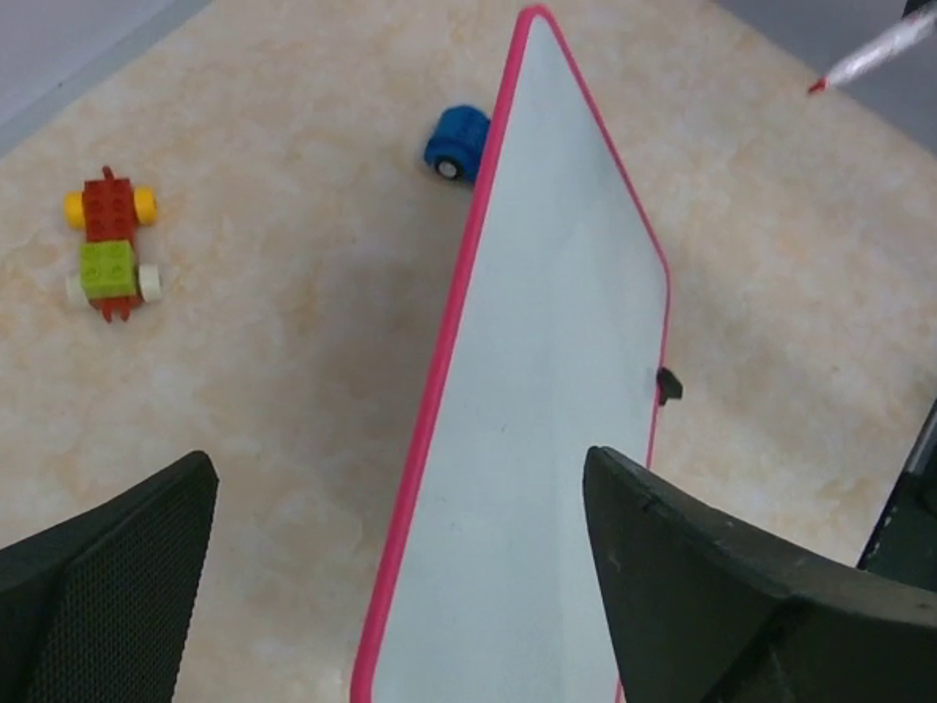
Relative to the gripper, the marker is on the right.
The separation between the fingertips and the car @ (455, 147) measures 44.8 centimeters.
The range from the camera to the marker is 26.2 centimeters.
